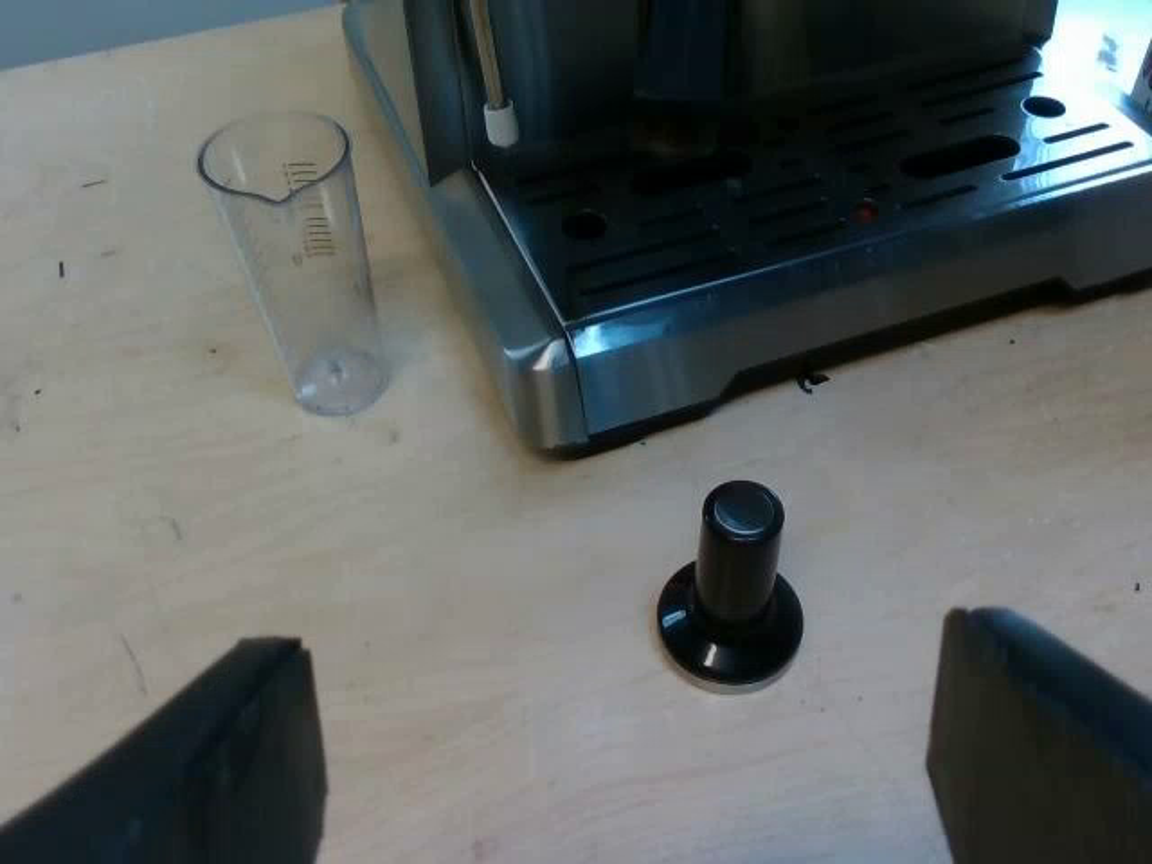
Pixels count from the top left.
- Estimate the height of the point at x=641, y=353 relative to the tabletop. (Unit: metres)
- approx. 0.048 m
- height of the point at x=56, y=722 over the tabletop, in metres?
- approx. 0.000 m
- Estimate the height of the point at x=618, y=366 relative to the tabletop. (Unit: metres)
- approx. 0.045 m
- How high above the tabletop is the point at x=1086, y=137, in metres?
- approx. 0.057 m
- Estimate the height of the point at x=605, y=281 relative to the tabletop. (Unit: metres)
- approx. 0.056 m
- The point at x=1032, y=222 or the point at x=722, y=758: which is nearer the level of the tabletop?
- the point at x=722, y=758
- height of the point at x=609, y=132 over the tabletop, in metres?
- approx. 0.060 m
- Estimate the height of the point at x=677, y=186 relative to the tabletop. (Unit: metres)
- approx. 0.053 m
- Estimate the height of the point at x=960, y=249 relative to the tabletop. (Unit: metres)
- approx. 0.049 m
